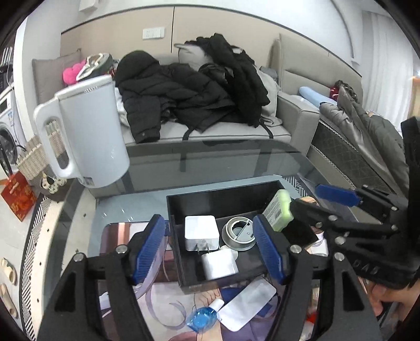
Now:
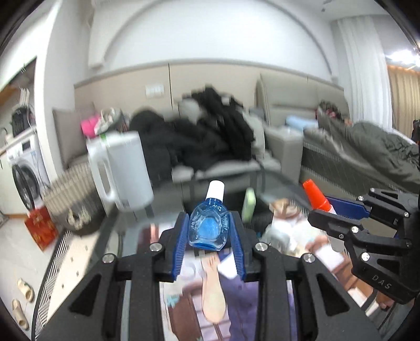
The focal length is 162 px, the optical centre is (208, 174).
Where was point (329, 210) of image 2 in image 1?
moved
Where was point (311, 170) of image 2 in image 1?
[321, 153]
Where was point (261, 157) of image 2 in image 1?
[270, 125]
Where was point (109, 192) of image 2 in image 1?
[67, 163]
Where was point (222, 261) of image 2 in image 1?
[227, 303]
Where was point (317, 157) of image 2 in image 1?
[331, 139]
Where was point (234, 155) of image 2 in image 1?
[240, 116]
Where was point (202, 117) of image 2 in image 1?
[206, 65]
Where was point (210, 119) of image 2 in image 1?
[216, 70]
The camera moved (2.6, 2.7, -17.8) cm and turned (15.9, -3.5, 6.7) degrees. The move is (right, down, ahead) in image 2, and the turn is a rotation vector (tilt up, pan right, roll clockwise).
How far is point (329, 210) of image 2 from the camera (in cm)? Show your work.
In image 1: it moved, so can't triangulate
Estimated depth ≈ 13.7 cm
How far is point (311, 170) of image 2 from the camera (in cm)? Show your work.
In image 1: (321, 153)
Lens distortion: too large to triangulate
Estimated depth ≈ 103.7 cm
